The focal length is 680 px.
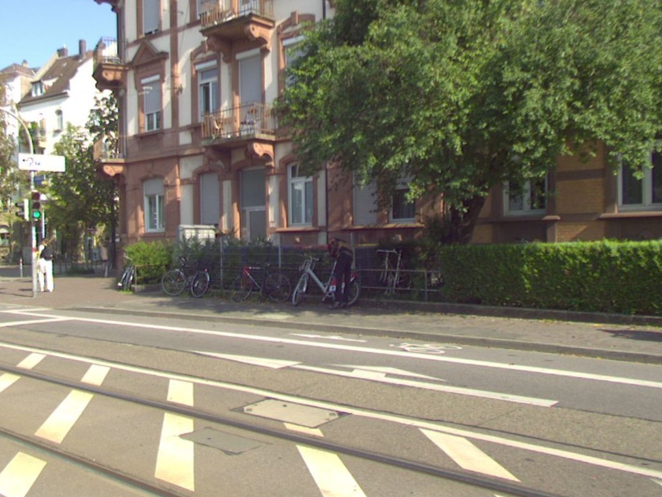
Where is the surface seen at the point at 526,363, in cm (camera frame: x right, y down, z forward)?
(230, 134, 867)

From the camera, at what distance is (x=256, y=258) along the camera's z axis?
54.1 ft

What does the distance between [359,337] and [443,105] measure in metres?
3.82

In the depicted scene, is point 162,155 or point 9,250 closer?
point 162,155

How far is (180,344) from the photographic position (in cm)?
1005

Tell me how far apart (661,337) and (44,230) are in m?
56.1

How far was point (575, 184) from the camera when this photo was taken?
54.3 feet

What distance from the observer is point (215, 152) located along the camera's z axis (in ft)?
73.4

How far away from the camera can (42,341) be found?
10.4 metres

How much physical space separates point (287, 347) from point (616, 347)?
4.24m

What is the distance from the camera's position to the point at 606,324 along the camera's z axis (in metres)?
11.3

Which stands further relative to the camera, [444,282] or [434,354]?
[444,282]

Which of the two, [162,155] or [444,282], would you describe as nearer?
[444,282]

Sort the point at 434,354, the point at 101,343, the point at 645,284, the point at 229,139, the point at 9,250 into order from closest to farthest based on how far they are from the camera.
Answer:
1. the point at 434,354
2. the point at 101,343
3. the point at 645,284
4. the point at 229,139
5. the point at 9,250

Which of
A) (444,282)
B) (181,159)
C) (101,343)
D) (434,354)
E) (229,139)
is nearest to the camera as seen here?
(434,354)

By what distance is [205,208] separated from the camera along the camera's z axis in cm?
2396

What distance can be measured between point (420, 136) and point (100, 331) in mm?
6403

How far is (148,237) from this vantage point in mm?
25302

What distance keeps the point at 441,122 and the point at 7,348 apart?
8.27 m

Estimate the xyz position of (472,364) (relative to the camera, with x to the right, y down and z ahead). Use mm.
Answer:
(1657, 1350, 8562)

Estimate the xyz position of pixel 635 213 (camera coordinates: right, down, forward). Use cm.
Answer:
(641, -72, 1581)

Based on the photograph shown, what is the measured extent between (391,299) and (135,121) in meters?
15.7

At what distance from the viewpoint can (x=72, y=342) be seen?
408 inches
